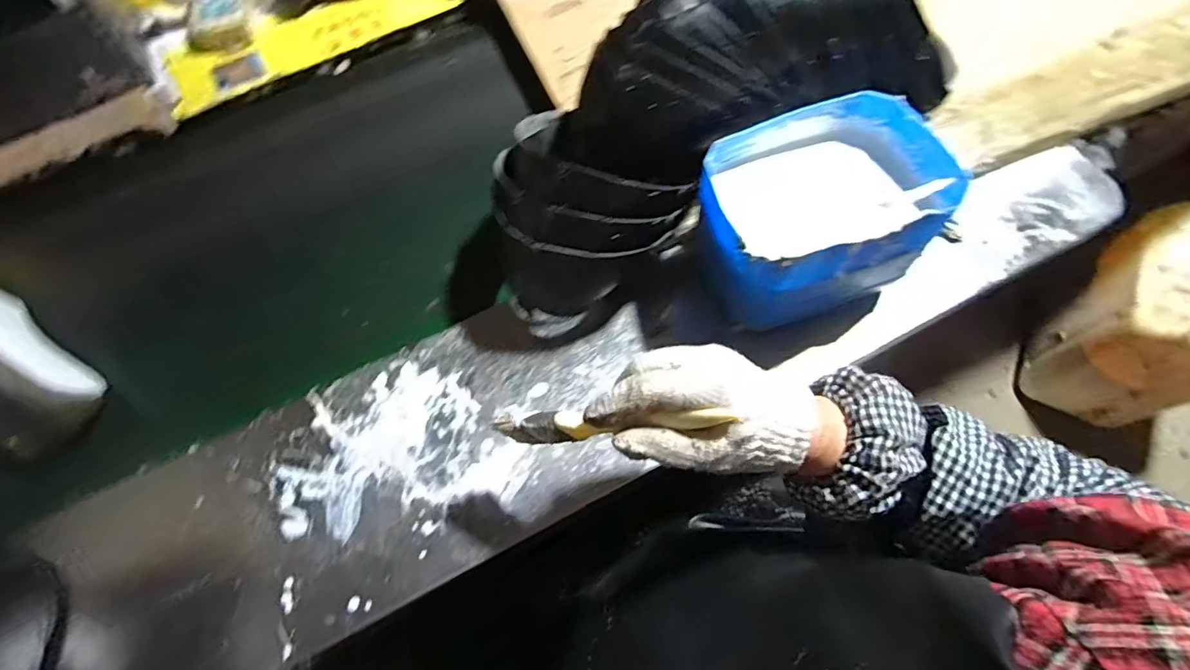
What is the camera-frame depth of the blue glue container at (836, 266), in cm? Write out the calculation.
Edges: (704, 268), (965, 169)
Physical size parallel to the image plane ≈ 25.5 cm
Size in pixels = sqrt((965 - 704)^2 + (268 - 169)^2) = 279 px
Focal length ≈ 510 px
Depth = focal length * physical size / size in pixels = 510 * 25.5 / 279 = 46.6 cm
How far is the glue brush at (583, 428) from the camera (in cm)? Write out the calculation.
Edges: (496, 430), (736, 416)
Physical size parallel to the image plane ≈ 15.7 cm
Size in pixels = sqrt((736 - 496)^2 + (430 - 416)^2) = 240 px
Depth = focal length * physical size / size in pixels = 510 * 15.7 / 240 = 33.4 cm
